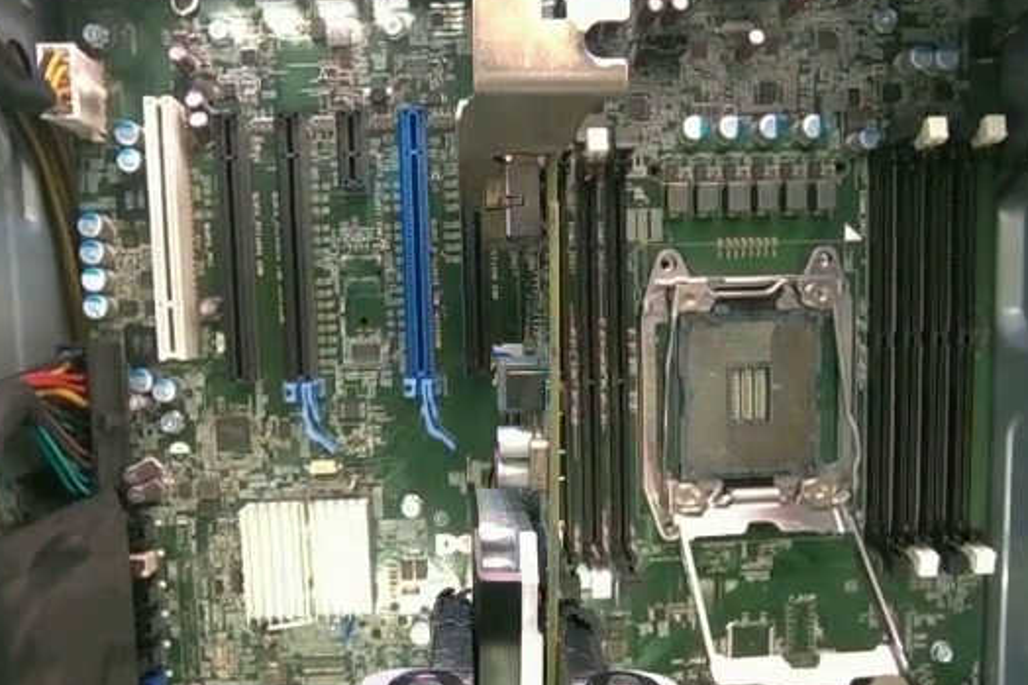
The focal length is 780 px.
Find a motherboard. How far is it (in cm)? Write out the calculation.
Position in the image: (738, 291)
Endpoints: (126, 370), (986, 330)
Size in the image = √((986 − 126)² + (370 − 330)²) = 861 px
Actual size ≈ 30.8 cm
Distance = focal length × actual size ÷ size in the image = 780 × 30.8 ÷ 861 = 27.9 cm
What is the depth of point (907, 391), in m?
0.276
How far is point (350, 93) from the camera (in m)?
0.266
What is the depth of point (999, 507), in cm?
27.9
